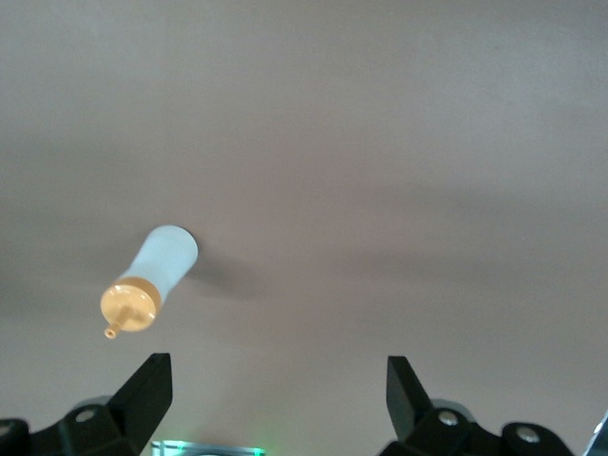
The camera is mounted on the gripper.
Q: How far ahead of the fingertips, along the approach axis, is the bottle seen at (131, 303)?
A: about 7.5 in
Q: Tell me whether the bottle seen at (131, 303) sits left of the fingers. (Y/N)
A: Y
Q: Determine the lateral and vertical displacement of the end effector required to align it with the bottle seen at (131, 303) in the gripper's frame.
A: left by 6.2 in, down by 1.3 in
